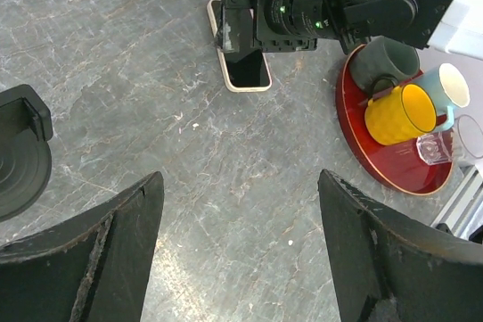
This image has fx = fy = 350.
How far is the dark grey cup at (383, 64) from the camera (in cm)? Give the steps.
True size ~ 8.6 cm
Endpoints: (372, 41), (395, 86)
Apparent size = sqrt((395 - 372)**2 + (86 - 41)**2) = 51 px
Depth = focal length * true size / apparent size = 350 * 8.6 / 51 = 59.0 cm
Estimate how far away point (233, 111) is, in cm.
49.5
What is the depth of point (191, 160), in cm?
44.0
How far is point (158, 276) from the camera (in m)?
0.379
